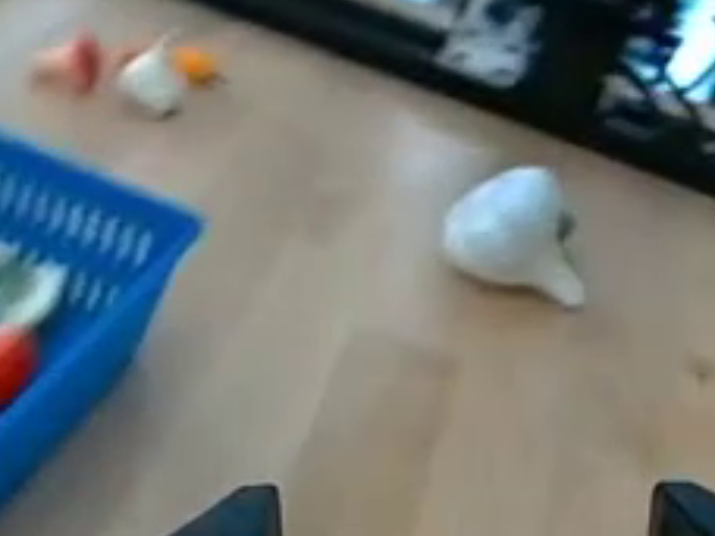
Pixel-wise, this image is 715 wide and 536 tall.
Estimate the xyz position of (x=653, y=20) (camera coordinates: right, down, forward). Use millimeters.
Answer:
(192, -159, 673)

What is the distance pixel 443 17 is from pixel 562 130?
0.142 m

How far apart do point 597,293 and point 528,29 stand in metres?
0.271

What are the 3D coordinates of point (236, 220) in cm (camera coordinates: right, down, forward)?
(-5.6, -2.1, 48.5)

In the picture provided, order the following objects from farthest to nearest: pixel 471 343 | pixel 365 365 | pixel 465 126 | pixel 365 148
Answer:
pixel 465 126 → pixel 365 148 → pixel 471 343 → pixel 365 365

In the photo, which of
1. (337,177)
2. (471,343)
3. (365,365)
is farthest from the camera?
(337,177)

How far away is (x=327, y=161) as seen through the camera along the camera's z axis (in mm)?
563

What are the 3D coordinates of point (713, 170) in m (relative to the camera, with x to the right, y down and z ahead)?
(0.233, -0.062, 0.669)

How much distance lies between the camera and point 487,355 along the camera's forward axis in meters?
0.451

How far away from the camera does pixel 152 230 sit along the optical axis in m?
0.374

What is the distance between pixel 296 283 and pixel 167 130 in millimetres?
136

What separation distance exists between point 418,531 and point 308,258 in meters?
0.165

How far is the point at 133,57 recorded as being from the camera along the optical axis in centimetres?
60.1

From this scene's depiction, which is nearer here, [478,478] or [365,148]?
[478,478]

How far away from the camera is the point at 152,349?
0.392 meters

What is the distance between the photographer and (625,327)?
1.649 ft

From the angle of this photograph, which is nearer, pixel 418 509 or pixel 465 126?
pixel 418 509

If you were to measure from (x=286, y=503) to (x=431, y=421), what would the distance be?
82 mm

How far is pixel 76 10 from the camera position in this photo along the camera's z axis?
24.91 inches

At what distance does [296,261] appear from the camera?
1.546 ft

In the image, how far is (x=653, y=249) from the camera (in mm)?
585

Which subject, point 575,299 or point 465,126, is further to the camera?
point 465,126

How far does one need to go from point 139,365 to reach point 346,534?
10.4cm
